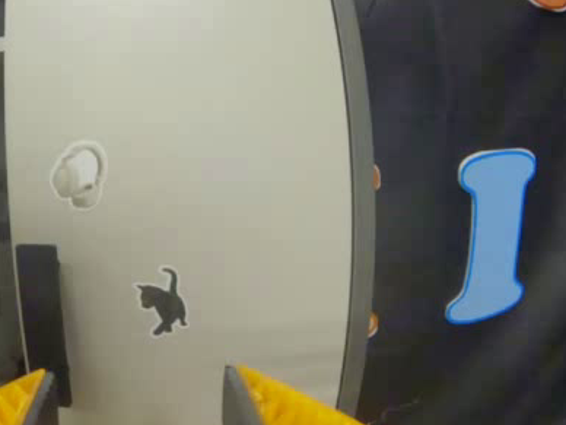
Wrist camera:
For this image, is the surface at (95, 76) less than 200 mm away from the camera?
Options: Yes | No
No
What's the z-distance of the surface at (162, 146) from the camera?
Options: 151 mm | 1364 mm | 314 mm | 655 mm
314 mm
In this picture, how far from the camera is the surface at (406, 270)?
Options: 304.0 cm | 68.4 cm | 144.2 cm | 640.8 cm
68.4 cm
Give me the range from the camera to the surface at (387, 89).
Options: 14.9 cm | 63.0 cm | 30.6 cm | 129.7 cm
63.0 cm
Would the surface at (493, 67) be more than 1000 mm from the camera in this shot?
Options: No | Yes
No
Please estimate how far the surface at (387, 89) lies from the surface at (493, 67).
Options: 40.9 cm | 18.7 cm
18.7 cm
